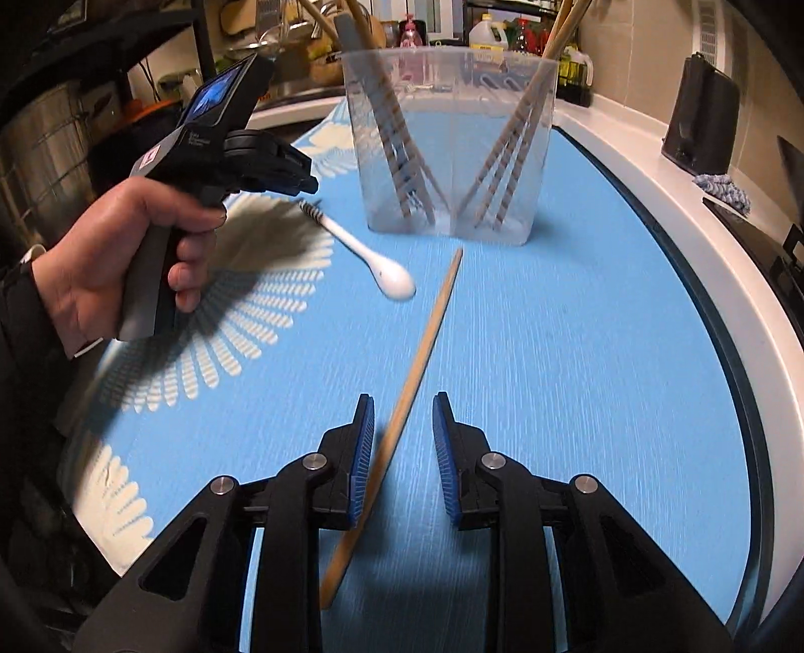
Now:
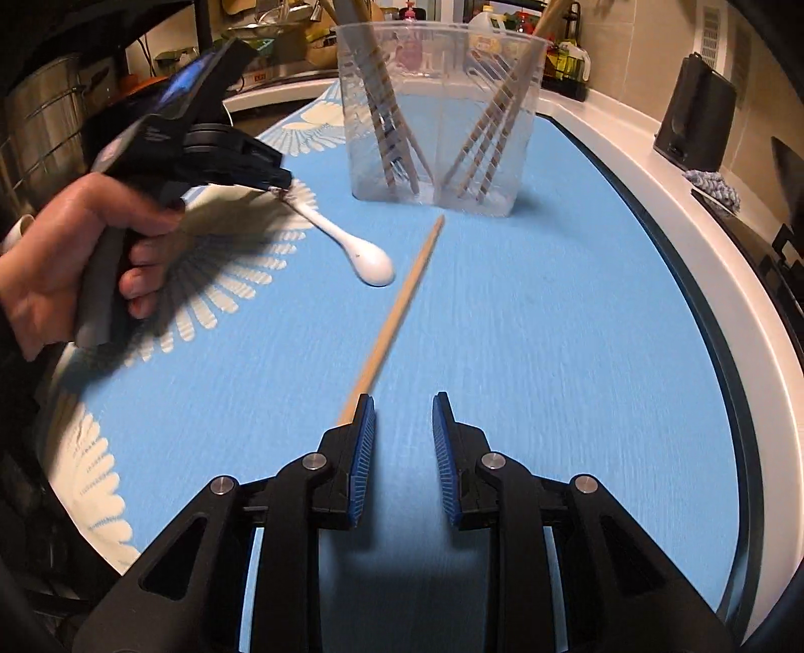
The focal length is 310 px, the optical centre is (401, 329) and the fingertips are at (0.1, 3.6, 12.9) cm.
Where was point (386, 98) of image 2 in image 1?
[397, 129]
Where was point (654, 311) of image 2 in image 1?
[667, 329]
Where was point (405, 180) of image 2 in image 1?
[420, 209]
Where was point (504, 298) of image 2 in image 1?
[524, 332]
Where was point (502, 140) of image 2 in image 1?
[517, 168]
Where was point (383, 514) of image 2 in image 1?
[397, 527]
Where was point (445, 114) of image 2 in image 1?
[458, 142]
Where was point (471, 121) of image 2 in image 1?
[485, 149]
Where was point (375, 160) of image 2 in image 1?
[390, 193]
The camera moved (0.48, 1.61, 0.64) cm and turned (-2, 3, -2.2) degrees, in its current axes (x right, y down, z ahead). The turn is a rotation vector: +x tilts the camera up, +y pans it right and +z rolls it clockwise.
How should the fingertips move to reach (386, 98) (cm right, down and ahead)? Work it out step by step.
In image 1: (397, 129)
Lens distortion: too large to triangulate
Depth: about 17.8 cm
Right of the camera: about -1.1 cm
Down from the camera: about -16.7 cm
From the fingertips = (right, down, depth) - fingertips = (-1.1, -16.7, 17.8) - (0.1, 3.6, 12.9) = (-1.2, -20.3, 4.9) cm
Is that point where the fingertips would close? no
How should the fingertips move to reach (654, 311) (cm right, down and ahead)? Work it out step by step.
In image 1: (667, 329)
Lens distortion: too large to triangulate
Depth: about 17.4 cm
Right of the camera: about 18.9 cm
Down from the camera: about -1.3 cm
From the fingertips = (right, down, depth) - fingertips = (18.9, -1.3, 17.4) - (0.1, 3.6, 12.9) = (18.8, -4.9, 4.5) cm
Is that point where the fingertips would close? no
